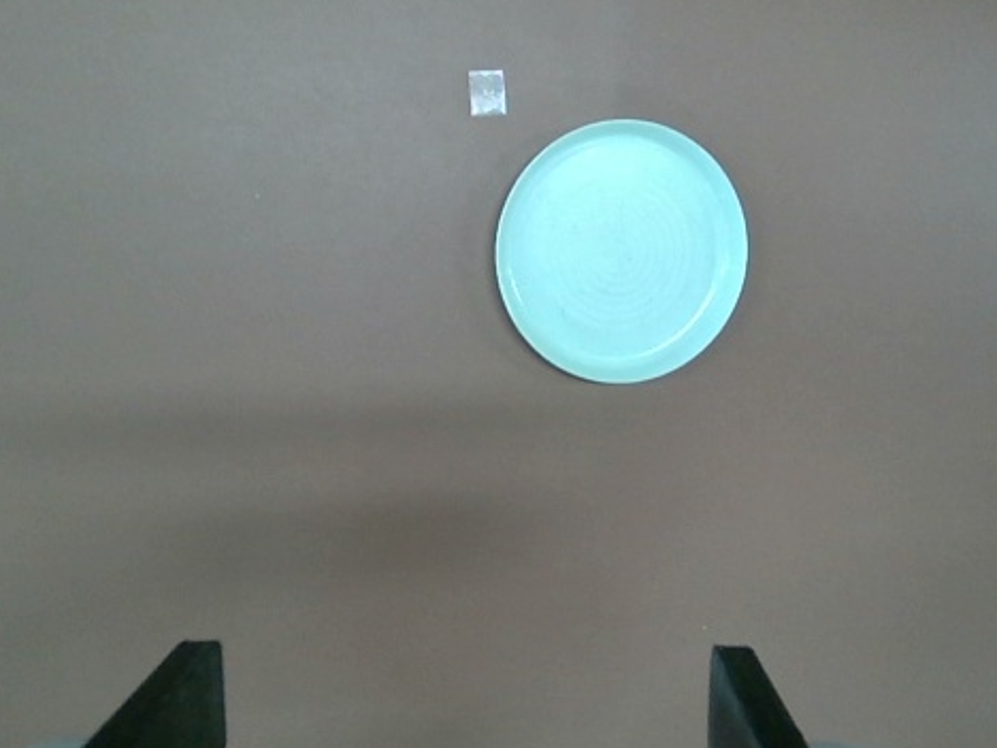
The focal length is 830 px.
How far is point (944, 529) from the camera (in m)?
0.69
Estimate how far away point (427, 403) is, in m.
0.58
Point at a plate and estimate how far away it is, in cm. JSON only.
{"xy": [623, 231], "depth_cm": 59.3}
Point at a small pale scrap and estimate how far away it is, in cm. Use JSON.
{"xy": [484, 82], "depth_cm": 55.9}
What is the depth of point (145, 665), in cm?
57.2
